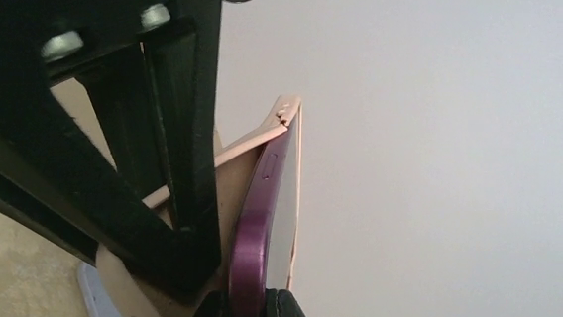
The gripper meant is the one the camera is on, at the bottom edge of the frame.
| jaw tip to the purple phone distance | 2.5 cm. |
